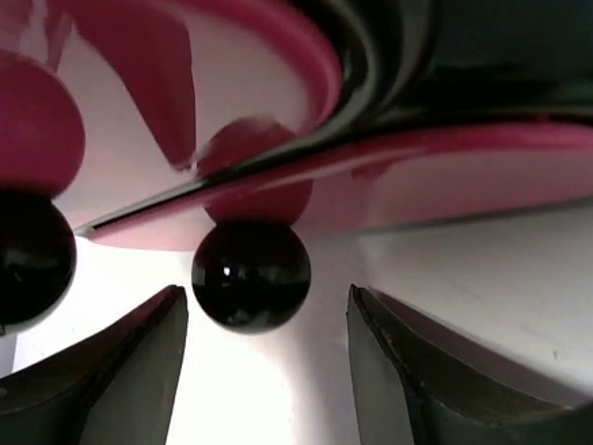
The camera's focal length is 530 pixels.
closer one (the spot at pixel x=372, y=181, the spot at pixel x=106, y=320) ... spot at pixel x=372, y=181
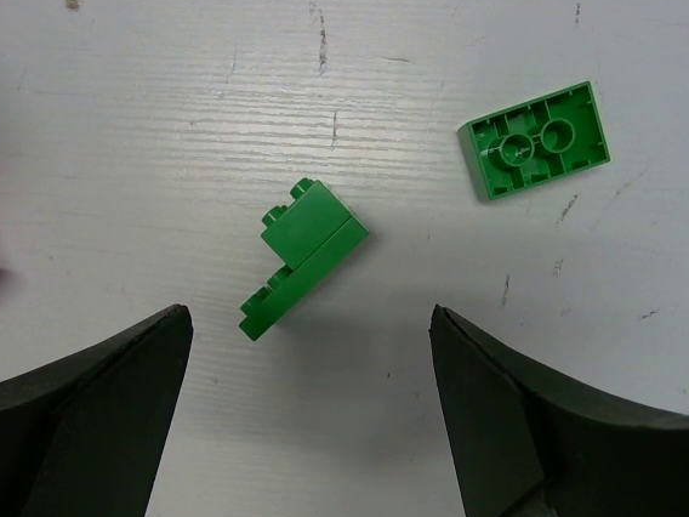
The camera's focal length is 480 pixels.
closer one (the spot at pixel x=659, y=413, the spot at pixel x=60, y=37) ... spot at pixel x=659, y=413
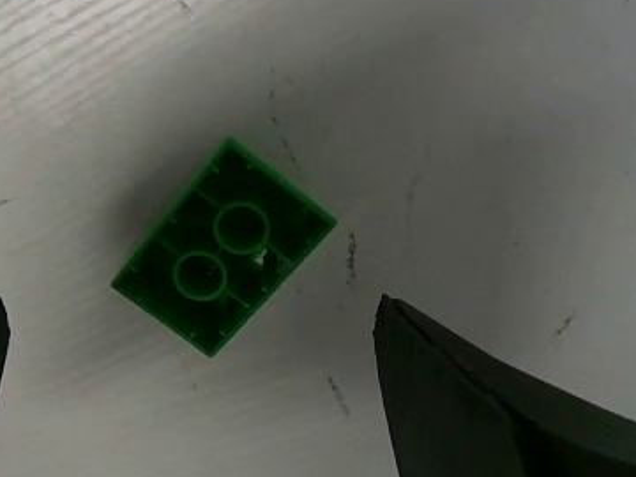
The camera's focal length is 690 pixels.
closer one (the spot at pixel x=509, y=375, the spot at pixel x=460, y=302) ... spot at pixel x=509, y=375
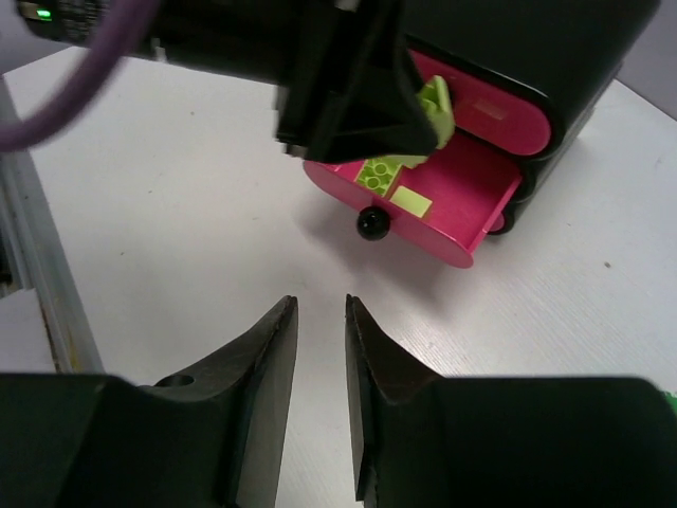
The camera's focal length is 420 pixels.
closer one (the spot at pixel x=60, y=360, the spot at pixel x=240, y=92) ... spot at pixel x=60, y=360
